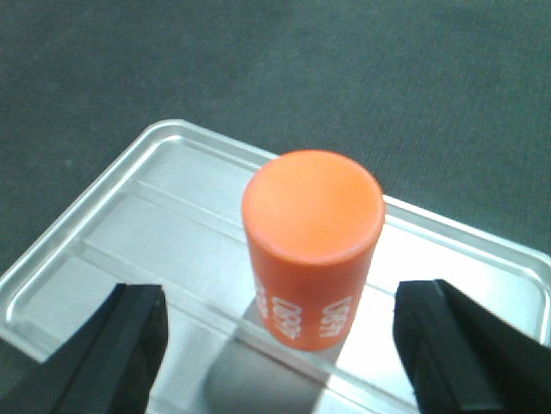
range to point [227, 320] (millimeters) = 197
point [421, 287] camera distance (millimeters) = 103
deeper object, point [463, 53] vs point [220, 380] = point [463, 53]
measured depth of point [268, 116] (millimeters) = 279
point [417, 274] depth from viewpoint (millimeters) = 209
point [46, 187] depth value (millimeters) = 246
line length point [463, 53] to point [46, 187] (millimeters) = 297
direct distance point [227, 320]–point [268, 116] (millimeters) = 138
